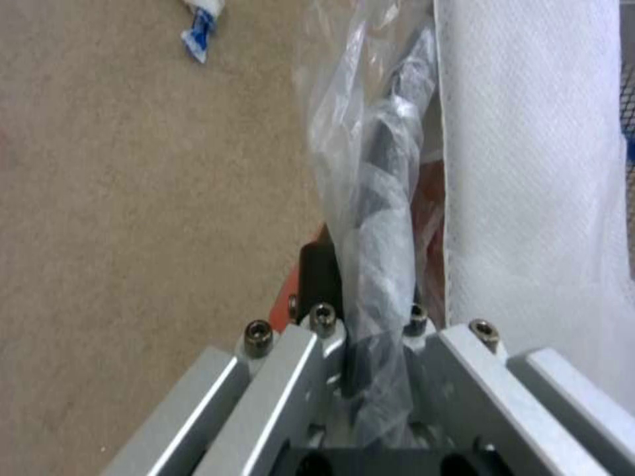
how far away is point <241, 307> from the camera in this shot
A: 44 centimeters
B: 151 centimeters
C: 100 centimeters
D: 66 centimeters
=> A
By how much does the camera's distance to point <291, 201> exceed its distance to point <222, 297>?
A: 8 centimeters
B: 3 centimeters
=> A
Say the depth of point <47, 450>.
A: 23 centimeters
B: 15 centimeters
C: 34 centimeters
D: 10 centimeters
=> C
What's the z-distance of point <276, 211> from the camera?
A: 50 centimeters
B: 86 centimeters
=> A
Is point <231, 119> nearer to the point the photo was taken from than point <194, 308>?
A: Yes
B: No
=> B
